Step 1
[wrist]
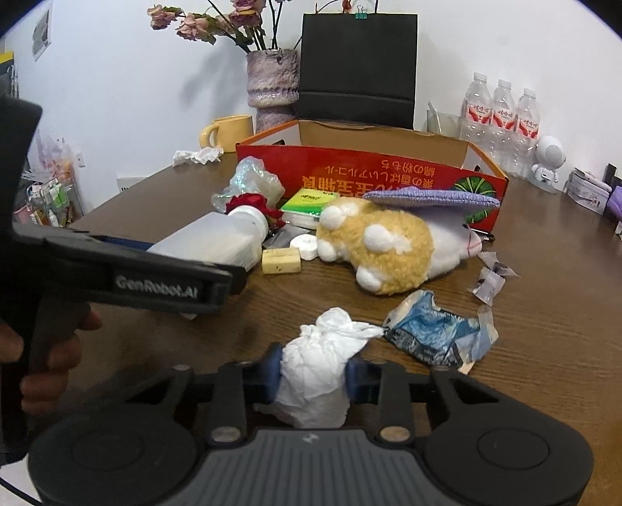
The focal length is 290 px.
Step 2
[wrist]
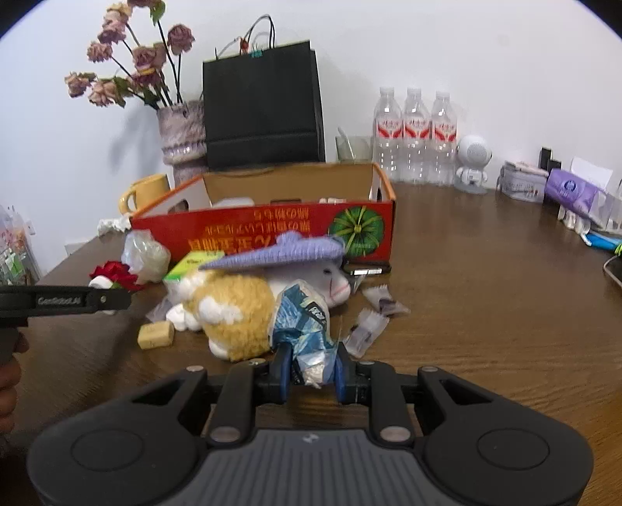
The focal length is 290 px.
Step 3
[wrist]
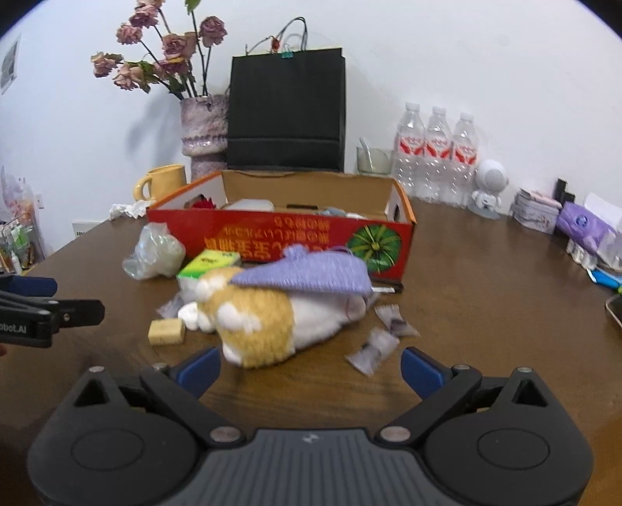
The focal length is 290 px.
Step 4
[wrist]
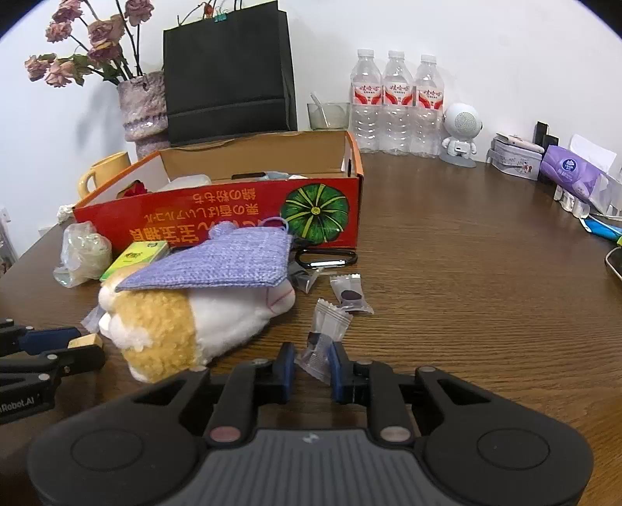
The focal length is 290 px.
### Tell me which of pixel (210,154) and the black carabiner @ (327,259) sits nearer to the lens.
The black carabiner @ (327,259)

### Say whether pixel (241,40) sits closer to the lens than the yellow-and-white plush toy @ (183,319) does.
No

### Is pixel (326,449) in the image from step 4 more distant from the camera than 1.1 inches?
Yes

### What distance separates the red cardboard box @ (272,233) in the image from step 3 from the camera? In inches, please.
12.4 inches

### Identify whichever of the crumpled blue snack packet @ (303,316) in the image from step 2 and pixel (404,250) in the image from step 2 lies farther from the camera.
Pixel (404,250) in the image from step 2

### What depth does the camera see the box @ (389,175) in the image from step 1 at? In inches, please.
11.8 inches

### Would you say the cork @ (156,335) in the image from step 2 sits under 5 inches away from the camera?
No

